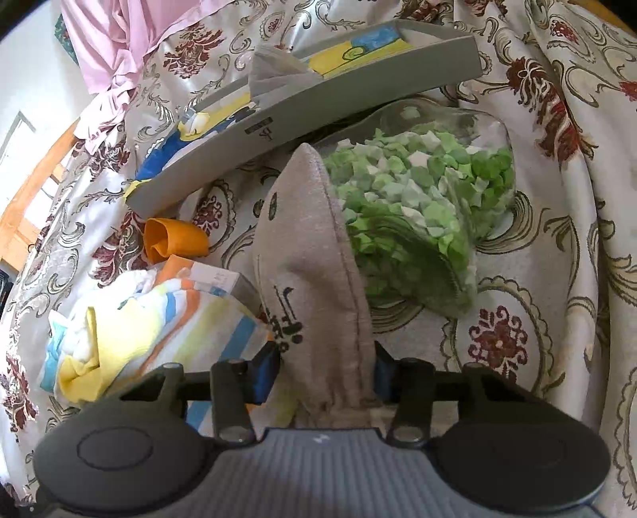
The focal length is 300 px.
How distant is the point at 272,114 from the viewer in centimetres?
19.9

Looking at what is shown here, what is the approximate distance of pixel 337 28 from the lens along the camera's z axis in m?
0.354

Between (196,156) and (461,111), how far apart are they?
209 mm

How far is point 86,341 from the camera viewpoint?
145 mm

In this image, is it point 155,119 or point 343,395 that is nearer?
point 343,395

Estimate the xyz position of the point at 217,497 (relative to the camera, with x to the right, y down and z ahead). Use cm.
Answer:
(-1.8, 3.8, 3.8)

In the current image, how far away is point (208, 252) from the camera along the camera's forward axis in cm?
25.7

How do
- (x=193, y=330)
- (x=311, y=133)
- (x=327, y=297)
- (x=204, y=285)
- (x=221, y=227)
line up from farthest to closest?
1. (x=221, y=227)
2. (x=311, y=133)
3. (x=204, y=285)
4. (x=193, y=330)
5. (x=327, y=297)

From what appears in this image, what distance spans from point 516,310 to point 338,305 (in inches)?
4.43

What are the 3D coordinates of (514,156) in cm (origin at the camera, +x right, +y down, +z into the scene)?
(14.9, -9.4, 17.9)

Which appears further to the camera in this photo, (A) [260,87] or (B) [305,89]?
(A) [260,87]

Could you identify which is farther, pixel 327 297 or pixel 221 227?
pixel 221 227

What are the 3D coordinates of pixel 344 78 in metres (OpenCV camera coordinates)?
(0.016, -0.143, 0.178)

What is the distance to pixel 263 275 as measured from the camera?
0.117 m

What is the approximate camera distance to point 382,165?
173mm

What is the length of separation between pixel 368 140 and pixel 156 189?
0.649ft

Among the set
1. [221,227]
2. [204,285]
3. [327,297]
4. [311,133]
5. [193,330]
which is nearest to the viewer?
[327,297]

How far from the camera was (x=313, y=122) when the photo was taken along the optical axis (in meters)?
0.208

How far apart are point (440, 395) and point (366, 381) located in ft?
0.111

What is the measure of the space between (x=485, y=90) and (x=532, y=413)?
30.0cm

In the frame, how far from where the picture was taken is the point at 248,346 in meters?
0.176

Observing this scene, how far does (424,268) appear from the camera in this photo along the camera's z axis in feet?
0.480

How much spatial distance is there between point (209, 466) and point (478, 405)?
64 millimetres
